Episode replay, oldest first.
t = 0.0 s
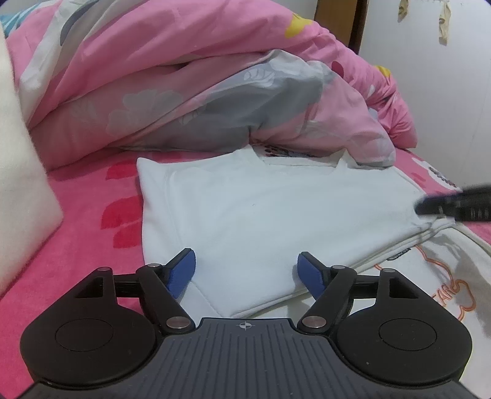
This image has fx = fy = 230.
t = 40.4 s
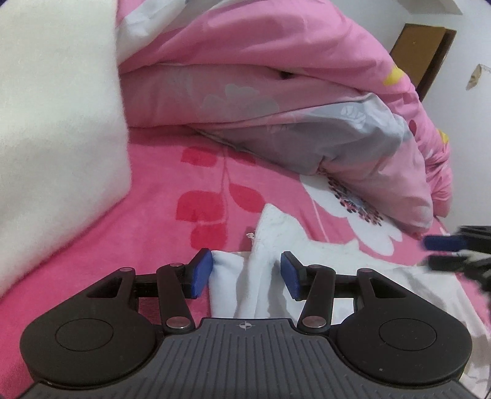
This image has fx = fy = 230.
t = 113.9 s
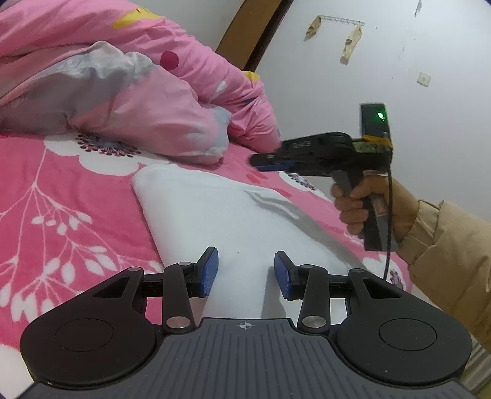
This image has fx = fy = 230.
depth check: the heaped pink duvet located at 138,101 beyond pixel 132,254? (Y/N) Y
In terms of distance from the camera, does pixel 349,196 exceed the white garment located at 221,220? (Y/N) Y
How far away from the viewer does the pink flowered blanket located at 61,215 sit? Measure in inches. 6.4
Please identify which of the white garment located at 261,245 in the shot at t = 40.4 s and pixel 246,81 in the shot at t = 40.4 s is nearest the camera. white garment located at 261,245 in the shot at t = 40.4 s
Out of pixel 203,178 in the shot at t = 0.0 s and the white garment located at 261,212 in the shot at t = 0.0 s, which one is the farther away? pixel 203,178 in the shot at t = 0.0 s
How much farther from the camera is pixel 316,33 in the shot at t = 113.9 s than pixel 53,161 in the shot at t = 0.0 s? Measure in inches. 53.3
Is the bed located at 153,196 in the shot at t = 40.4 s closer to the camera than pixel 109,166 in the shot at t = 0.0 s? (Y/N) Y
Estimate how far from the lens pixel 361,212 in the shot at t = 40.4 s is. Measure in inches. 14.0
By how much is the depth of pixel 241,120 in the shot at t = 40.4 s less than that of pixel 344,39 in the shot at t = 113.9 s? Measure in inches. 43.8
